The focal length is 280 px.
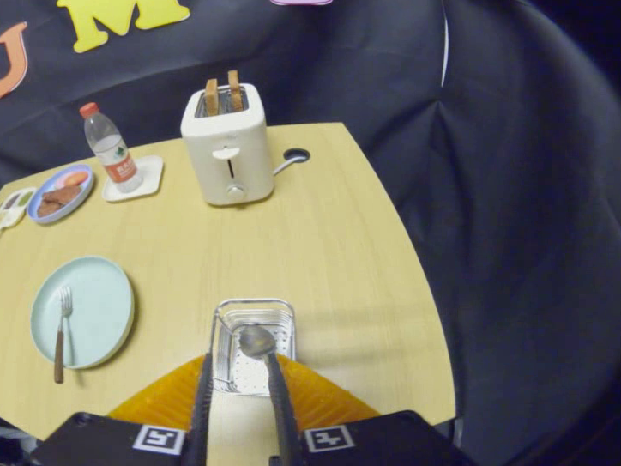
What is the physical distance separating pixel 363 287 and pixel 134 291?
1.076ft

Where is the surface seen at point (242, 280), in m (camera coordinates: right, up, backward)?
(-0.091, -0.074, -0.364)

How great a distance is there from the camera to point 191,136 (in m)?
0.329

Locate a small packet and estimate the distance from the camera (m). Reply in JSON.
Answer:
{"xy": [13, 208], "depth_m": 0.394}

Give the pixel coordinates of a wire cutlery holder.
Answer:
(287, 320)

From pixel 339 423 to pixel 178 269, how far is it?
357 mm

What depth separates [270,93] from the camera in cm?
65.8

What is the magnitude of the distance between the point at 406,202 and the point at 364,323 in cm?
78.9

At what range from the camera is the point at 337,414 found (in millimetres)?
82

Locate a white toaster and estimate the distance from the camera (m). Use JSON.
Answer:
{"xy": [228, 148], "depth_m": 0.355}

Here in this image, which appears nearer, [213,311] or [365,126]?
[213,311]

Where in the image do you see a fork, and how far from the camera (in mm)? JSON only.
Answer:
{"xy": [61, 327], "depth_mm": 255}

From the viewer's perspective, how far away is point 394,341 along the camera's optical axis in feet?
1.041

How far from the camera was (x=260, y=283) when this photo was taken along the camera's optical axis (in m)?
0.364

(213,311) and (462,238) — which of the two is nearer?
(213,311)

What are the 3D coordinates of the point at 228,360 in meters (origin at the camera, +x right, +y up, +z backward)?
(-0.086, -0.169, -0.275)

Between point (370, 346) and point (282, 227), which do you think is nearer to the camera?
point (370, 346)

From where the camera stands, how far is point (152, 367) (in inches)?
10.37

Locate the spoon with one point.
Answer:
(256, 340)

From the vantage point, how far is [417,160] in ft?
2.850

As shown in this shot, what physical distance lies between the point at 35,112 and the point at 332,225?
3.052ft

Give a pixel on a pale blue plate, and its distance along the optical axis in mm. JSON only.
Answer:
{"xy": [103, 300], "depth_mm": 308}

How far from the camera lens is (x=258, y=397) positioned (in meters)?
0.257
